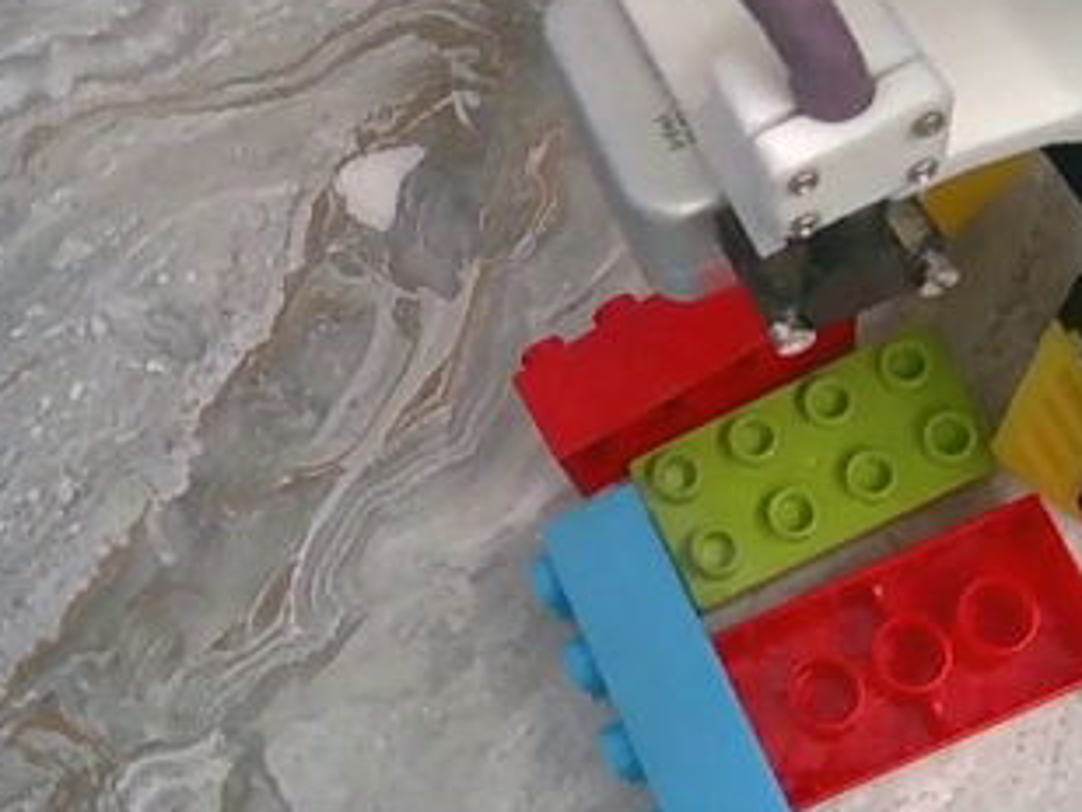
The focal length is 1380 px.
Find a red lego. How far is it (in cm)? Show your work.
Position in the image: (982, 624)
Edge pixels: (883, 562), (962, 738)
Apparent size = √((962 - 883)² + (738 - 562)²) = 193 px
Actual size ≈ 3.1 cm
Distance from the camera = focal length · actual size / apparent size = 1380 · 3.1 / 193 = 22.2 cm
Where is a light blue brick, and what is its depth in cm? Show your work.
Position in the image: (677, 740)
Edge pixels: (613, 706), (717, 657)
Apparent size = √((717 - 613)² + (706 - 657)²) = 115 px
Actual size ≈ 1.9 cm
Distance from the camera = focal length · actual size / apparent size = 1380 · 1.9 / 115 = 22.8 cm
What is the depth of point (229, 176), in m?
0.32
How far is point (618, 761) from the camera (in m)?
0.23
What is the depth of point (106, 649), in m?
0.29
